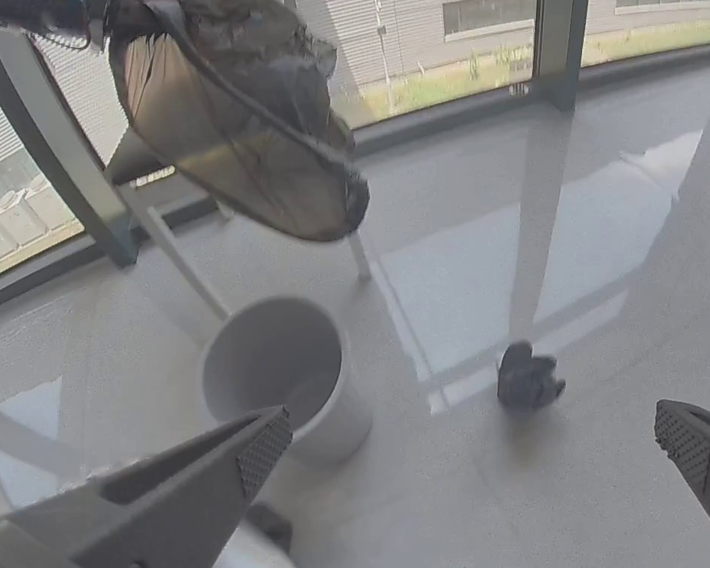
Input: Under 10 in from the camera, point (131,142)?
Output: No
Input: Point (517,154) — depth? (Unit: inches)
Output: 40.3 in
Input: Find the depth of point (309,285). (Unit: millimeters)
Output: 929 mm
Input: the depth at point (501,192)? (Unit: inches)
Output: 37.5 in
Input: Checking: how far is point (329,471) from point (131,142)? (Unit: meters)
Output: 0.638 m
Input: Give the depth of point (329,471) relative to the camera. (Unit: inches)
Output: 26.6 in
